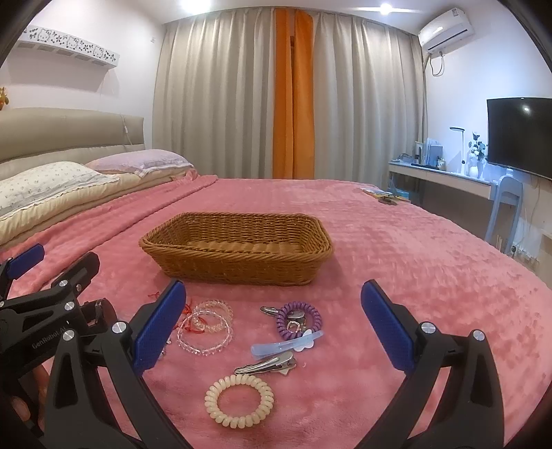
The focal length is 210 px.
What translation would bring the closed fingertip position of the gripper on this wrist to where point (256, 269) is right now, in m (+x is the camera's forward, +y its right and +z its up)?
(0.146, -0.026, -0.022)

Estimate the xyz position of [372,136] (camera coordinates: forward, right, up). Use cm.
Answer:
(195.4, 103.8, 93.2)

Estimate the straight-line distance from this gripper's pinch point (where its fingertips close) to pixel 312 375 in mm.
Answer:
106

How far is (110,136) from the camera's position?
1.137 meters

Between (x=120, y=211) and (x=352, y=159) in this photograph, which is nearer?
(x=120, y=211)

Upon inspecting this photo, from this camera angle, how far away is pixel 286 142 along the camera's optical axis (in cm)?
197.8

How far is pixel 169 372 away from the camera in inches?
5.67

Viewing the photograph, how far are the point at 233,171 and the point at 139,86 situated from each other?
1.442 meters

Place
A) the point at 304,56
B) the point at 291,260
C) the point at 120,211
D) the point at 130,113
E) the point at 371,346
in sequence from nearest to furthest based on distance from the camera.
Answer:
the point at 371,346, the point at 291,260, the point at 120,211, the point at 130,113, the point at 304,56

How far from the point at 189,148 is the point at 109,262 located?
79.72 inches

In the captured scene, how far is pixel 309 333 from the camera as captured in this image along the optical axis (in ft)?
0.659

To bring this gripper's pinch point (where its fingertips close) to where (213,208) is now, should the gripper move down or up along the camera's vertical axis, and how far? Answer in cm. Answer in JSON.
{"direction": "up", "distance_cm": 9.2}

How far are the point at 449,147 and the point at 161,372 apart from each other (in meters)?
2.501

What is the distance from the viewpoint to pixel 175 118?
6.355 ft

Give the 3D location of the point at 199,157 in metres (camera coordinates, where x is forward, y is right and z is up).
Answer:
(2.061, -0.787, 0.704)

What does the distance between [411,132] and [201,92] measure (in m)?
2.367

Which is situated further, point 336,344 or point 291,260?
point 291,260

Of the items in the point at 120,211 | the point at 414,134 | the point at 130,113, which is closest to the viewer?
the point at 120,211

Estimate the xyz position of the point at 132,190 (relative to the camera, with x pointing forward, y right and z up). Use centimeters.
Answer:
(79.1, -63.6, 15.1)

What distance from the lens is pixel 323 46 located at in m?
1.654

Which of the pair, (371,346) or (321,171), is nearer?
(371,346)

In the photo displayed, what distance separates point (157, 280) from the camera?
288 mm

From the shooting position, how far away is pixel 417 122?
1851mm

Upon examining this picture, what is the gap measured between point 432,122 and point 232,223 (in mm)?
2534

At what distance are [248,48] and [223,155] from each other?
124.7 centimetres

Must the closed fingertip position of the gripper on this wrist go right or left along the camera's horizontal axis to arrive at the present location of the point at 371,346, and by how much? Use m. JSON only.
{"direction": "right", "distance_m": 0.099}

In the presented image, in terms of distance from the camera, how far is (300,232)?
1.380 ft
